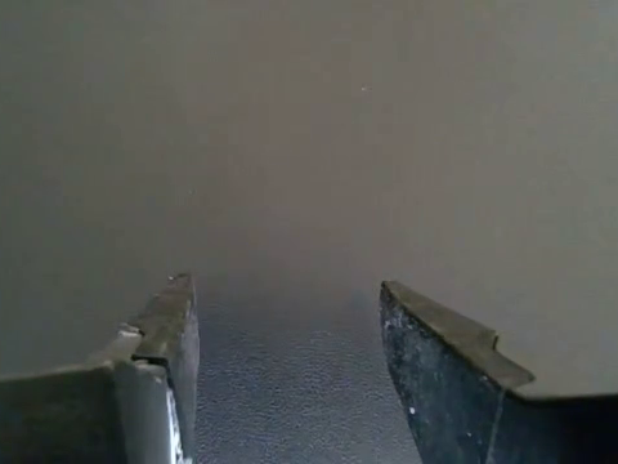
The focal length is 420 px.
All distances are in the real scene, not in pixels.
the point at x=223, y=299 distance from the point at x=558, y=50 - 144 mm.
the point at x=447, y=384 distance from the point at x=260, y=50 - 123 mm.
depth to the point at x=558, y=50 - 155 mm.
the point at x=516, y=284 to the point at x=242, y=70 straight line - 114 mm.
